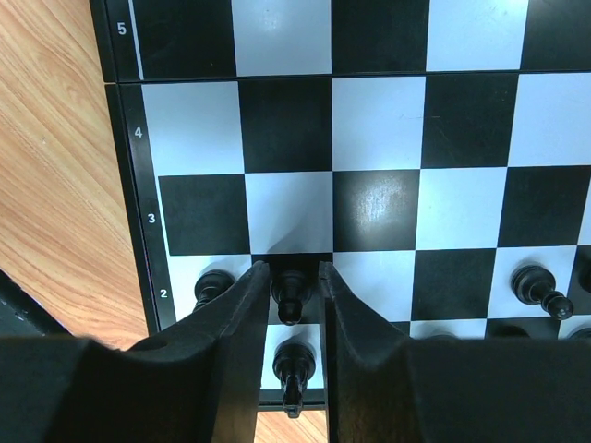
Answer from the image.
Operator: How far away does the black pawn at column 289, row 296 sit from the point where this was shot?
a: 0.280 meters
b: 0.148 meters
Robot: b
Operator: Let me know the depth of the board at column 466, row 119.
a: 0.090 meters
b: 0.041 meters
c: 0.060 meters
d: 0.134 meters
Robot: d
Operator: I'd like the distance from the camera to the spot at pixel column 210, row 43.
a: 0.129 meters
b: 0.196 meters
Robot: a
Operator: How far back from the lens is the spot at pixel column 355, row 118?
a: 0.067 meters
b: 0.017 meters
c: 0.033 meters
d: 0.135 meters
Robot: d
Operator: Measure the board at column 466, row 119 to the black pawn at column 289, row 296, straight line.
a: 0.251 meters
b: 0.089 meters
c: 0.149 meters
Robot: b
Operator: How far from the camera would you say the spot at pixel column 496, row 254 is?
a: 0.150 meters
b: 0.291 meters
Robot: a
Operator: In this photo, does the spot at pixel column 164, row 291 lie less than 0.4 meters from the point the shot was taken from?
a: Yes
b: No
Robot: a
